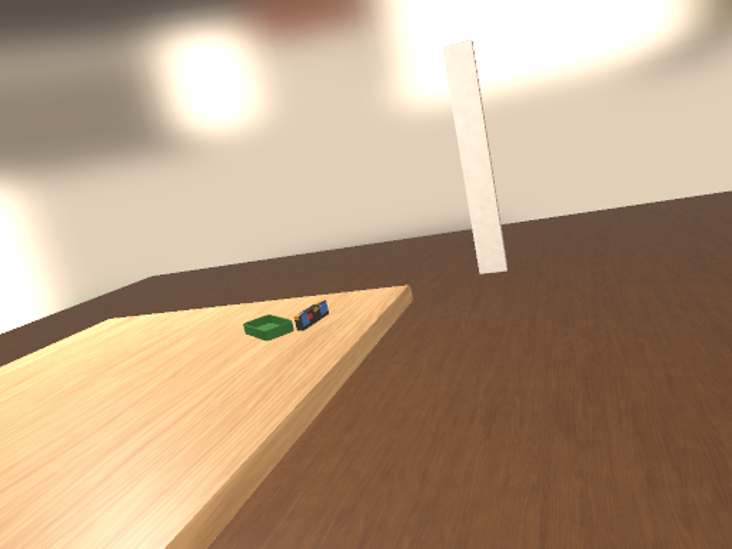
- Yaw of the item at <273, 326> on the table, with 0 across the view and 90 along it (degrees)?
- roughly 54 degrees
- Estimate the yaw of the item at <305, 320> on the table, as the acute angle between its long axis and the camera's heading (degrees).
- roughly 29 degrees
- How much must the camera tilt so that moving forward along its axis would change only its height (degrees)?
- roughly 78 degrees
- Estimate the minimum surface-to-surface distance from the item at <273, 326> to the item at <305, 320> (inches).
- roughly 0.3 in
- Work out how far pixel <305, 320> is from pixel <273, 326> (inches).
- roughly 2.8 in
